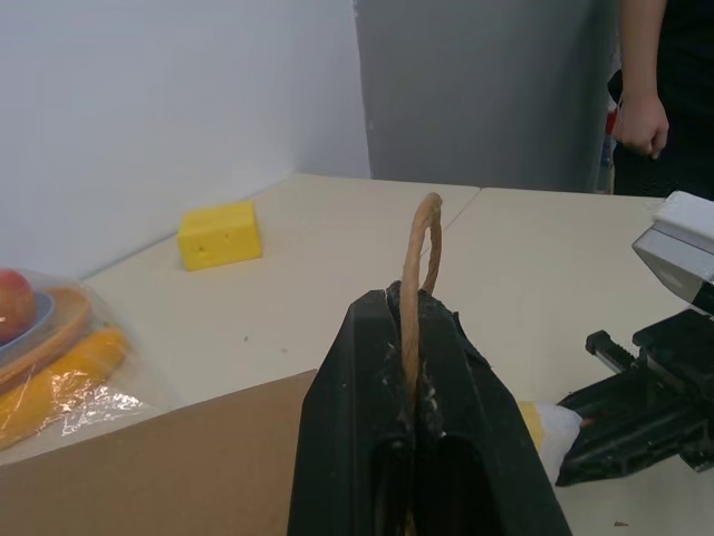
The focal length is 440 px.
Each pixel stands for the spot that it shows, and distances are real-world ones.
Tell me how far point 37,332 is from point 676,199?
441mm

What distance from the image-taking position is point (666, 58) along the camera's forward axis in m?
0.843

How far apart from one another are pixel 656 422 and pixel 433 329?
149 mm

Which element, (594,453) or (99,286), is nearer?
(594,453)

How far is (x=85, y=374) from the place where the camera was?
0.348 meters

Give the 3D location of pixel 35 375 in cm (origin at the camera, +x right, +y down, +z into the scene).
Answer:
(-24.6, 8.2, 33.3)

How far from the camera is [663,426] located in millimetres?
166

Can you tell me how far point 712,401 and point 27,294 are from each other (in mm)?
480

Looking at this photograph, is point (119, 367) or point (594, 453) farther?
point (119, 367)

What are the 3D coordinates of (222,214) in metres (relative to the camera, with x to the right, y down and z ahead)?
(-0.175, -0.071, 0.577)

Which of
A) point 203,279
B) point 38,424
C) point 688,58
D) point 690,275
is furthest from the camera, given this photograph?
point 688,58

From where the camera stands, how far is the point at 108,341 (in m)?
0.383

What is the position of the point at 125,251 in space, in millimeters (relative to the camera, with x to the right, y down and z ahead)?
(-331, -24, 628)

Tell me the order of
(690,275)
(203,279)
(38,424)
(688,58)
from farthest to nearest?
(688,58) > (203,279) > (38,424) > (690,275)

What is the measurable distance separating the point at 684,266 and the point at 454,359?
0.433 feet

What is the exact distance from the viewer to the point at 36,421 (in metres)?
0.321

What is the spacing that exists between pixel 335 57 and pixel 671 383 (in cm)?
83.6

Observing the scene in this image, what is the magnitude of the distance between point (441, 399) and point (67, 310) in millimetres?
427

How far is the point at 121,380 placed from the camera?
1.196 feet

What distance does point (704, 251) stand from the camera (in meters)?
0.149

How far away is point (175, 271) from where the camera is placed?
56.2 cm

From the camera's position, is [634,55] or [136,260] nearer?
[136,260]

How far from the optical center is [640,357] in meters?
0.189
